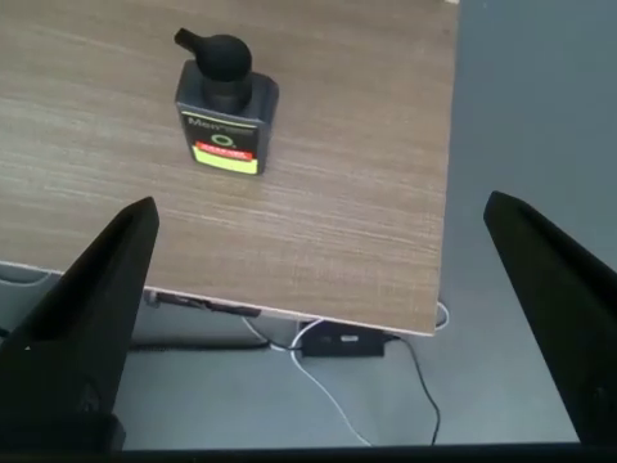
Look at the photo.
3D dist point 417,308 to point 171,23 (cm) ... 34
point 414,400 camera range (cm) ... 108
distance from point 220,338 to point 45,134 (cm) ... 78
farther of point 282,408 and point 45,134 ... point 282,408
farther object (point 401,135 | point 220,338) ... point 220,338
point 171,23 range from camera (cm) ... 38
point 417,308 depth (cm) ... 36
